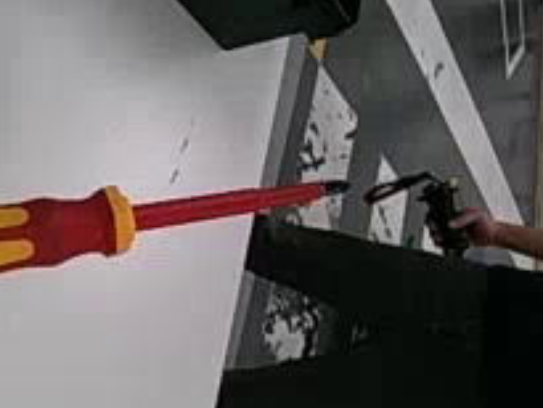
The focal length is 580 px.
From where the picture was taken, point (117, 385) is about 472 millimetres away.
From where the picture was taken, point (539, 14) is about 7627 millimetres away.
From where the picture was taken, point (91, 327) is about 453 millimetres away.
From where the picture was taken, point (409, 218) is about 3407 millimetres away.
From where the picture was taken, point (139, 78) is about 526 millimetres away.
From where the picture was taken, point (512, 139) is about 5935 millimetres away.
